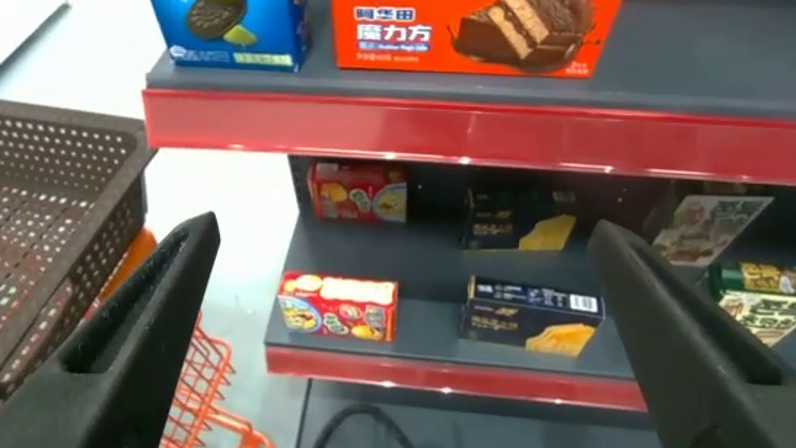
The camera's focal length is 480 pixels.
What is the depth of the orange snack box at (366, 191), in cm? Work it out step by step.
Real size: about 16.5 cm
Edges: (309, 190), (405, 193)
Size in pixels = sqrt((405 - 309)^2 + (193 - 190)^2) = 96 px
Depth = focal length * real size / size in pixels = 480 * 16.5 / 96 = 82.5 cm
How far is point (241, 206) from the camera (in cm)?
164.0
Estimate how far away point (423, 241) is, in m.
0.838
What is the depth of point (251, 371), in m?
1.310
